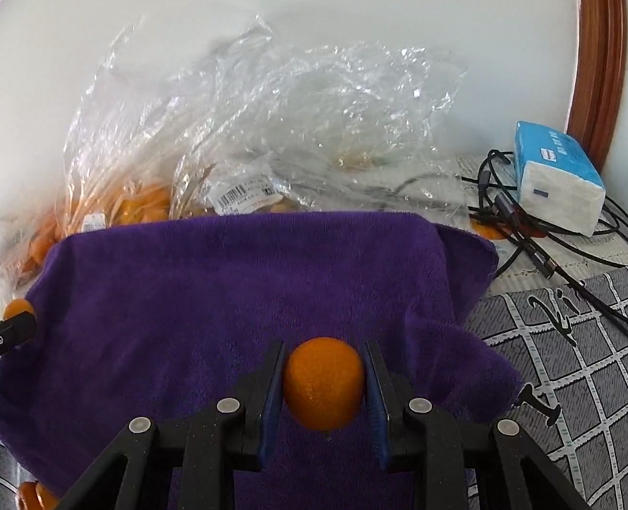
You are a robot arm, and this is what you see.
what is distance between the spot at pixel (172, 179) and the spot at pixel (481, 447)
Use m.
0.31
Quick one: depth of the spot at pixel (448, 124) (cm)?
30
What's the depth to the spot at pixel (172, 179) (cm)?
27
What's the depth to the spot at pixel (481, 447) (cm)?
6
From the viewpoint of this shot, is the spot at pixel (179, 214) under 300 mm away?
yes
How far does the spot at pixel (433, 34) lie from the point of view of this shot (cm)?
24
